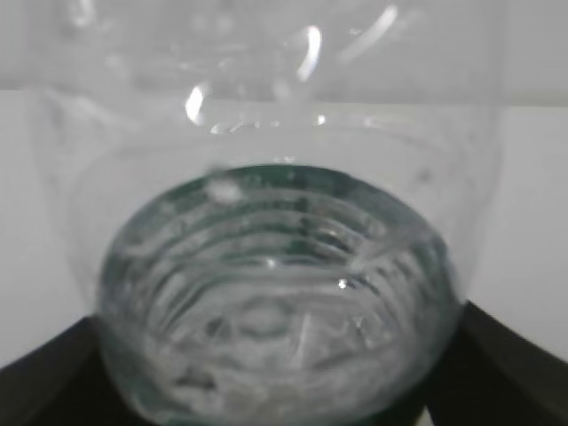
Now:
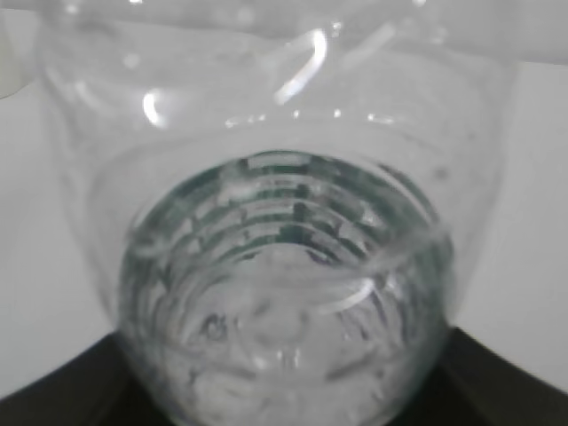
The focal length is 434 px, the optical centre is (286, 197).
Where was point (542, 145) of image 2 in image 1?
[493, 217]
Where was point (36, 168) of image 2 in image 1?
out of view
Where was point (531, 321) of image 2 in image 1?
out of view
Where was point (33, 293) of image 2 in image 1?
out of view
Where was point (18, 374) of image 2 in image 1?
out of view
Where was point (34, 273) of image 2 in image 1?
out of view
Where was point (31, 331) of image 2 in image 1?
out of view
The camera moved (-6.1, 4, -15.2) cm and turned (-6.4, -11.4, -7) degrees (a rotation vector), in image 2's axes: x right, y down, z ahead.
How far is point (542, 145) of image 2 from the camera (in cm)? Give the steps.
Same point in image 1: (493, 217)
Lens distortion: small
Without the rotation = (493, 217) rotated by (6.4, 11.4, 7) degrees = (609, 202)
Shift in x = 609 - 542 = 67 px
Pixels from centre = 609 - 286 = 323 px
Depth = (focal length * move right - pixels from centre * move ahead) / shift = (434 * (-6.1) - 323 * (-15.2)) / 67 = (-2647.4 - (-4909.6)) / 67 = 2262.2 / 67 = 33.8 cm
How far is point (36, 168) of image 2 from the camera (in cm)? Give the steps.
Same point in image 1: out of view, so can't triangulate
Estimated depth ≈ 34.2 cm
